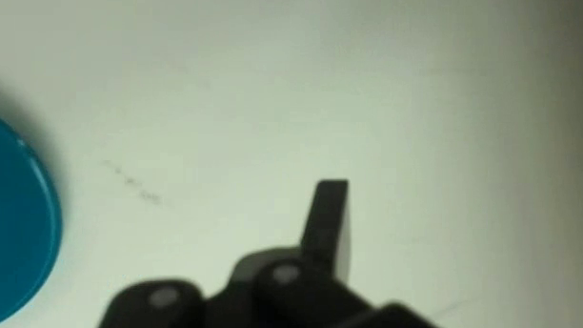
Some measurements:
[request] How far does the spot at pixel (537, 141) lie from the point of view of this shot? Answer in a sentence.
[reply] It's 28 cm away.
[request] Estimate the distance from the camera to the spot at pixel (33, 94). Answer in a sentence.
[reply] That's 26 cm.
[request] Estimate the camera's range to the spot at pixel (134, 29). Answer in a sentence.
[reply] I'd say 26 cm.
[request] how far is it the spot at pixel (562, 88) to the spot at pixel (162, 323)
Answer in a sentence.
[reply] I'd say 21 cm.
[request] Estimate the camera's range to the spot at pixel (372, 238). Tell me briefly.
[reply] Somewhere near 29 cm.
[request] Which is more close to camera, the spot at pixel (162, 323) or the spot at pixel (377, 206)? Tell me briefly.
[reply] The spot at pixel (162, 323), it seems.
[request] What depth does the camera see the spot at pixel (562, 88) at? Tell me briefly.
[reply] About 27 cm from the camera.
